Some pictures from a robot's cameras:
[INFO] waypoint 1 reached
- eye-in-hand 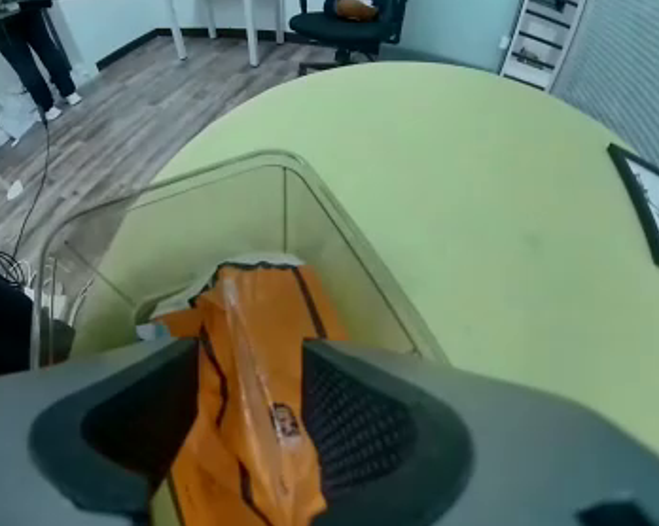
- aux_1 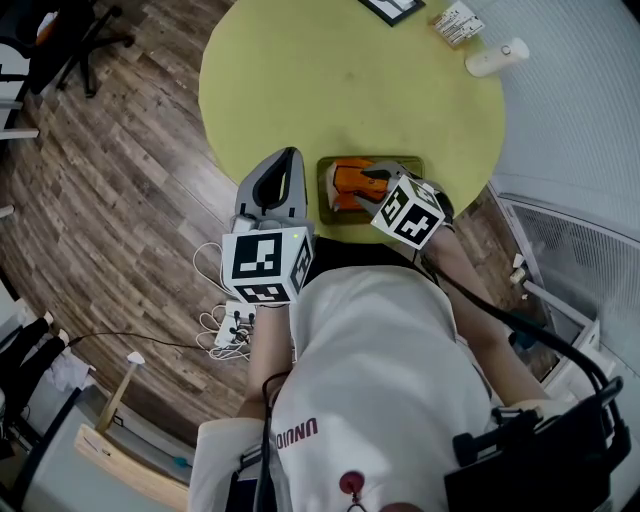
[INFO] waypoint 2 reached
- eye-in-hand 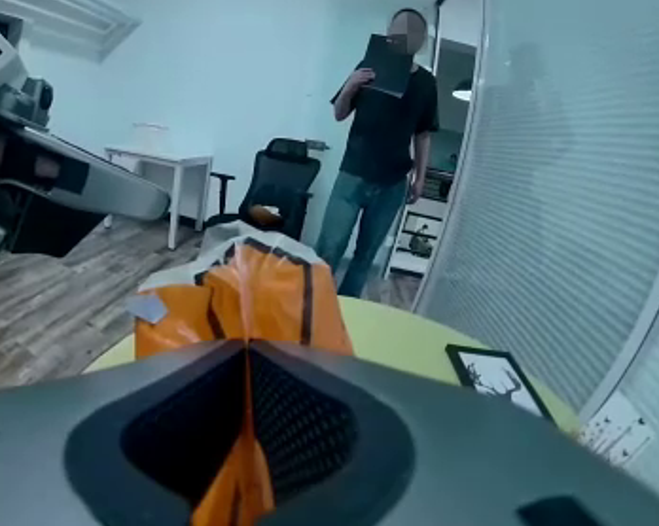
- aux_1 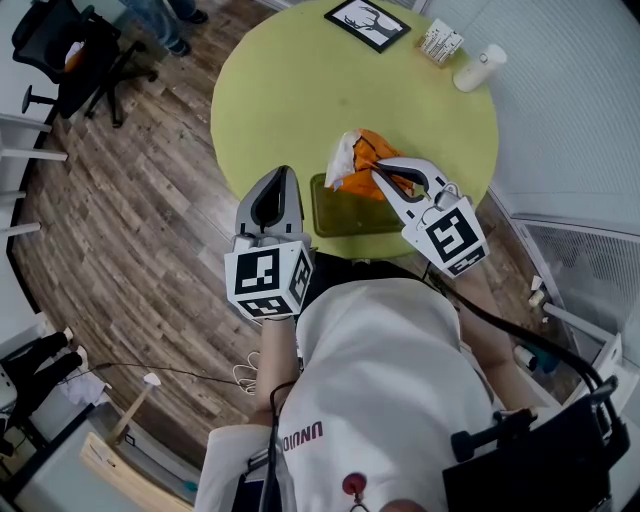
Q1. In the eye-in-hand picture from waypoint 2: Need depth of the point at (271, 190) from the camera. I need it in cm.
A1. 199 cm, roughly.

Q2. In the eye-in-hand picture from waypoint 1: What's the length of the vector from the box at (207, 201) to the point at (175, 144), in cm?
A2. I'd say 150 cm.

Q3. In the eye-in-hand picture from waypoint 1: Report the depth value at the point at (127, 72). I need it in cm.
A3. About 163 cm.

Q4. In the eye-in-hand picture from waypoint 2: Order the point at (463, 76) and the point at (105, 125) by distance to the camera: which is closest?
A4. the point at (105, 125)

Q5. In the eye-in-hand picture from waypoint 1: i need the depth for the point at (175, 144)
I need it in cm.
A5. Approximately 128 cm.

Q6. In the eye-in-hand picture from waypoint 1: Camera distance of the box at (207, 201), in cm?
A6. It's 13 cm away.

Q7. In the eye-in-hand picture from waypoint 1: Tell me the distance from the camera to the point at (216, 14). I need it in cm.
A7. The depth is 180 cm.

